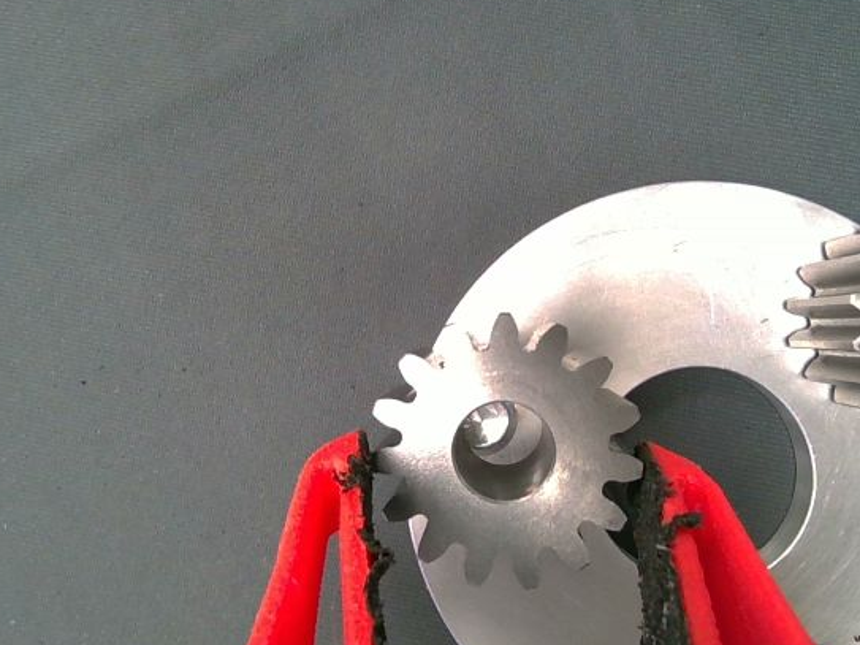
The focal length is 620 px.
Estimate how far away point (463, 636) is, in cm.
14.2
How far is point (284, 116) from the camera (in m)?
0.153
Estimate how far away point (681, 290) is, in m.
0.138
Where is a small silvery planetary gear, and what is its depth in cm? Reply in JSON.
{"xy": [502, 457], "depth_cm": 10.9}
